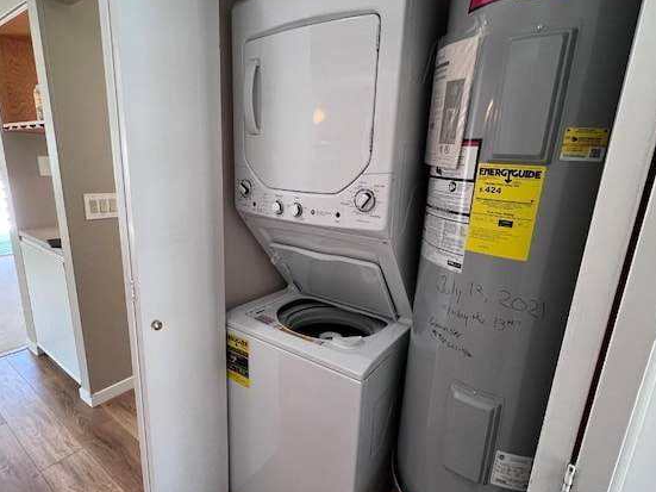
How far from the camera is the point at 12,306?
11.2 feet

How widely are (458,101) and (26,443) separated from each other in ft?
8.39

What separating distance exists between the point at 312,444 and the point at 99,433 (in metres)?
1.47

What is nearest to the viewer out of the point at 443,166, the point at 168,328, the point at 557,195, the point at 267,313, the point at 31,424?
the point at 557,195

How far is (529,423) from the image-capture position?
876 millimetres

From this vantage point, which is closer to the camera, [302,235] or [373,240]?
[373,240]

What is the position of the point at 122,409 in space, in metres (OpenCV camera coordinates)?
(-1.26, 1.00, 2.12)

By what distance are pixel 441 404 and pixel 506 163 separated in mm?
663

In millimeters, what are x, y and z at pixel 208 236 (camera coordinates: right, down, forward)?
(-413, -32, 1220)

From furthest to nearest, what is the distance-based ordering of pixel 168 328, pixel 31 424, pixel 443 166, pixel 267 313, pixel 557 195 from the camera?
1. pixel 31 424
2. pixel 267 313
3. pixel 168 328
4. pixel 443 166
5. pixel 557 195

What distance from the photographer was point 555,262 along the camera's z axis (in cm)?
78

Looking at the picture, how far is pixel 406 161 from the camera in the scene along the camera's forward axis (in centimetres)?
106

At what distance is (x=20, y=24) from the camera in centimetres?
203

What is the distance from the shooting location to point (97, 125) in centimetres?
196

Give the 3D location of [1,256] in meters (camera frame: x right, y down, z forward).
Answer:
(-4.62, 0.16, 4.93)

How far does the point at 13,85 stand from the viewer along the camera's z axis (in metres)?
2.27

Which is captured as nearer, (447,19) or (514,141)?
(514,141)

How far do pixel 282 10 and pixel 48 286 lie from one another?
88.3 inches

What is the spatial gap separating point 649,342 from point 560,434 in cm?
20

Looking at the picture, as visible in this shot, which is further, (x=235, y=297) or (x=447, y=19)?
(x=235, y=297)

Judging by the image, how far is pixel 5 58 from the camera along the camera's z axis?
7.31 feet

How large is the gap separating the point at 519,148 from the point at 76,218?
6.95 feet

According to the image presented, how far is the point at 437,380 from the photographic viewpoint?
1.00 metres
